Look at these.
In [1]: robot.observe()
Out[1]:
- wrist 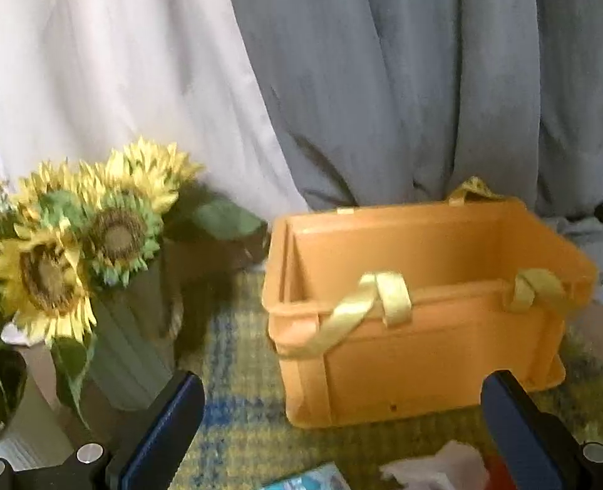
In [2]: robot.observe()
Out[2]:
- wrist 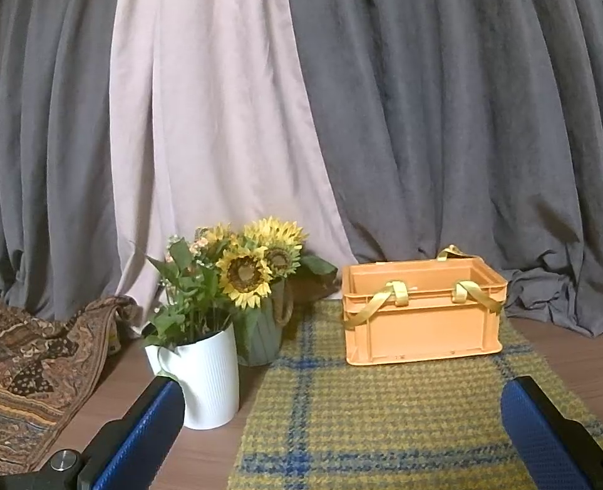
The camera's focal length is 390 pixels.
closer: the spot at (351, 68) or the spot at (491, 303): spot at (491, 303)
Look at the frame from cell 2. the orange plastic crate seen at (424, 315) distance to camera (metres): 0.625
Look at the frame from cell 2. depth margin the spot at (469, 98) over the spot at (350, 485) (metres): 0.288
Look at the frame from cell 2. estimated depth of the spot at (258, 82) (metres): 0.739
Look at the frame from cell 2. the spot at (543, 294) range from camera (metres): 0.732
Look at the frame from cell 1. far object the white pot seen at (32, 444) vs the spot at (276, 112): spot at (276, 112)
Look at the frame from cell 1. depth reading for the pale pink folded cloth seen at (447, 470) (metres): 0.233
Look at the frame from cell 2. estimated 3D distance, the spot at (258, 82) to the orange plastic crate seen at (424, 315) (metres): 0.557
